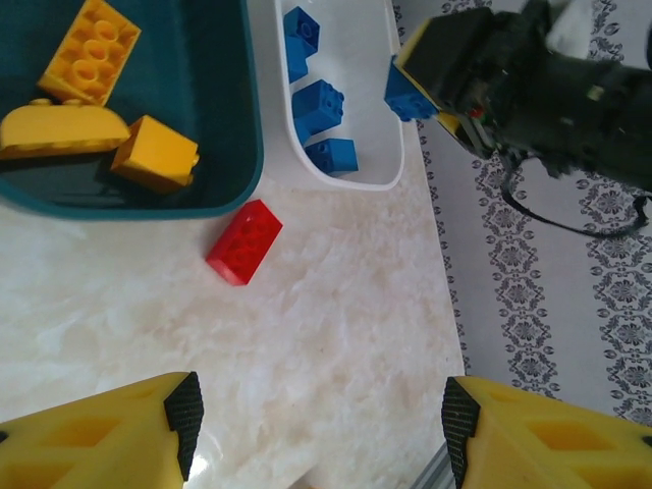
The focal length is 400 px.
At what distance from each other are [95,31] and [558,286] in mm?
614

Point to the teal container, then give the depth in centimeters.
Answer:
(205, 83), 30.3 centimeters

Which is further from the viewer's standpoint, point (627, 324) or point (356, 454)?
point (627, 324)

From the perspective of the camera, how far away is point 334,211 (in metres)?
0.42

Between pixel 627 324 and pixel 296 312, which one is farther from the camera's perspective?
pixel 627 324

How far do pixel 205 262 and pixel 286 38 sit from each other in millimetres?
205

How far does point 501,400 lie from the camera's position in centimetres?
7.6

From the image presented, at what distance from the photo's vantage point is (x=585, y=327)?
0.56m

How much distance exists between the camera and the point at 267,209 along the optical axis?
0.33 meters

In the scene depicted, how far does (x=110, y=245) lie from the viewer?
10.07 inches

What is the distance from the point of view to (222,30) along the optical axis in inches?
11.36

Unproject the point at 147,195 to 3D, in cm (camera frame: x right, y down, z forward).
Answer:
(-11.8, -3.6, 27.3)

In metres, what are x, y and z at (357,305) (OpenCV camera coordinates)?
(0.041, 0.062, 0.434)

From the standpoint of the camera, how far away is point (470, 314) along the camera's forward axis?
0.67 m

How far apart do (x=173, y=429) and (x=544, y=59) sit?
0.854 feet

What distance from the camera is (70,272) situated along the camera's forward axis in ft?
0.78

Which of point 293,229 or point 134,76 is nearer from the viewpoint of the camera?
point 134,76

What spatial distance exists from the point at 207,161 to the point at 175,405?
0.25 m
